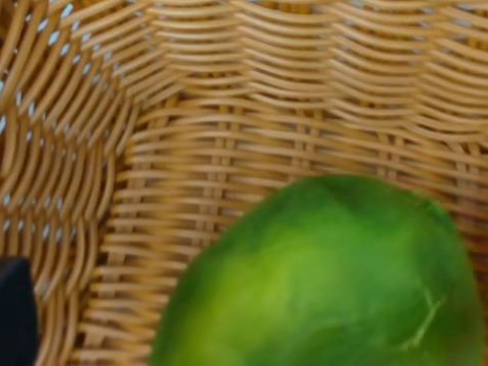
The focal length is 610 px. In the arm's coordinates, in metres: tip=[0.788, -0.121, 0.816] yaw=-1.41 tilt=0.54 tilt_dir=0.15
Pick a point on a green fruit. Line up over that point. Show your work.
Green fruit: pixel (326, 276)
Spot straight below the gripper: (266, 281)
Gap right in the image: about 0.012 m
Gap up in the image: about 0.001 m
Image right, in the arm's axes = (cos(yaw), sin(yaw)) = (cos(-1.41), sin(-1.41)) = (0.160, -0.987)
Image up, in the arm's axes = (-sin(yaw), cos(yaw)) = (0.987, 0.160)
Move = gap right * image right + gap up * image up = 0.012 * (0.160, -0.987) + 0.001 * (0.987, 0.160) = (0.003, -0.012) m
Goal = tip + move = (0.788, -0.121) + (0.003, -0.012) = (0.791, -0.133) m
Length of the move = sqrt(0.003^2 + (-0.012)^2) = 0.012 m
Lined up before the move (within 0.02 m)? 0.012 < 0.02, so yes
